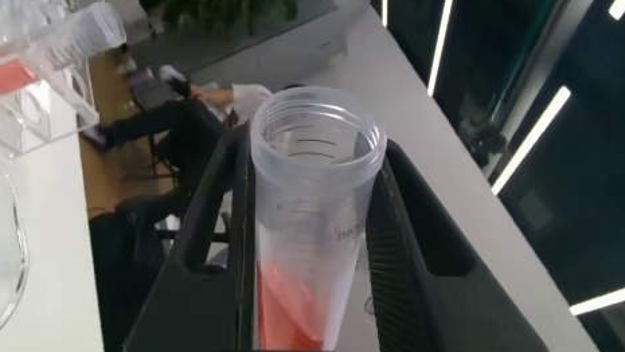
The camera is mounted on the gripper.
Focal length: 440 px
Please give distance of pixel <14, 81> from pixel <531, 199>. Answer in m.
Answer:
5.860 m
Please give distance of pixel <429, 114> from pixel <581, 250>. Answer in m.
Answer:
2.687 m
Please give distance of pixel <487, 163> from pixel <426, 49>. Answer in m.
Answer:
1.548 m
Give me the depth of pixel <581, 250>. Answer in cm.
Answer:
502.4 cm
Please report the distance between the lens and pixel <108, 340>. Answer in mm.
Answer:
780 mm
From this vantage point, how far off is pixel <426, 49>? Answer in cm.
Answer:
541.8 cm
